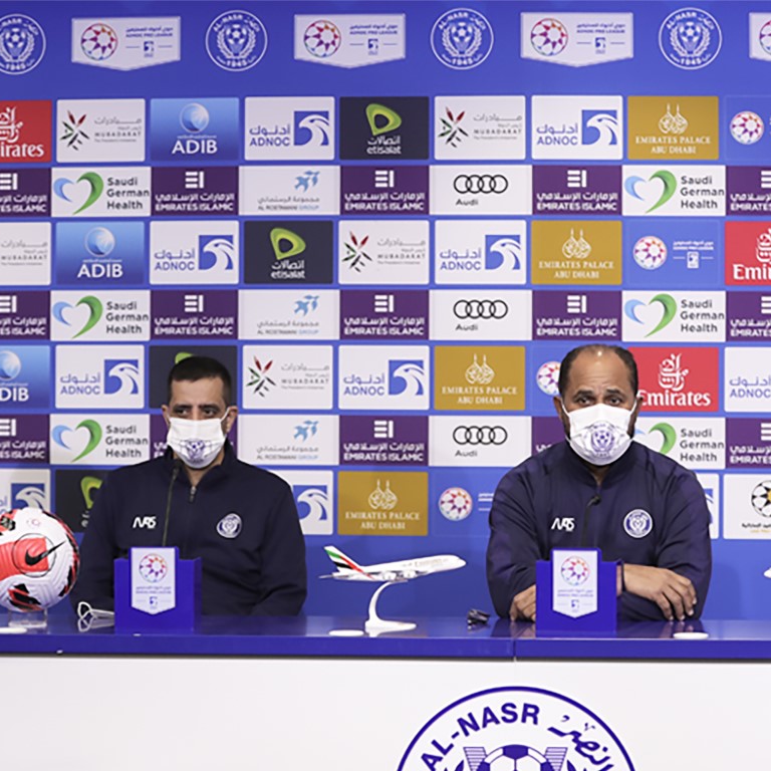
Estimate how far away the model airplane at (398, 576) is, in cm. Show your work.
Edge pixels: (325, 553), (466, 563)
Actual span ≈ 29.8 cm
Apparent span = √((466 - 325)² + (563 - 553)²) = 141 px
Focal length ≈ 1240 px
Distance = focal length × actual span / apparent span = 1240 × 29.8 / 141 = 262.1 cm
